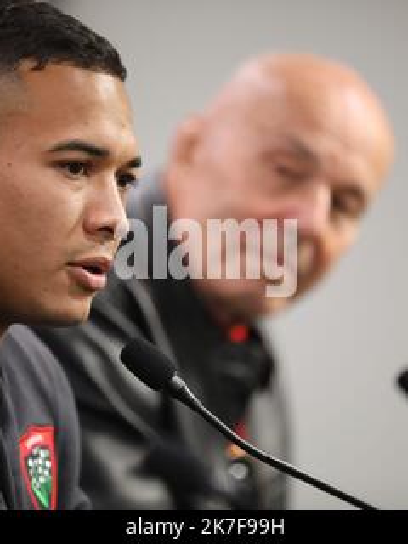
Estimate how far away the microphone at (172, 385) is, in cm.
325.9
